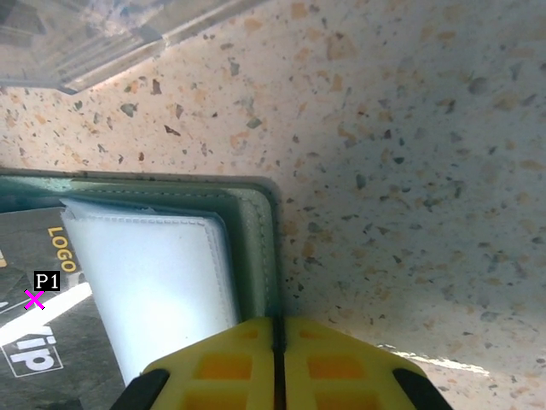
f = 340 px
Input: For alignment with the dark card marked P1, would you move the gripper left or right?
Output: left
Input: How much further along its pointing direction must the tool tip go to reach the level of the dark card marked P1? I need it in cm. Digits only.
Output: 1.7
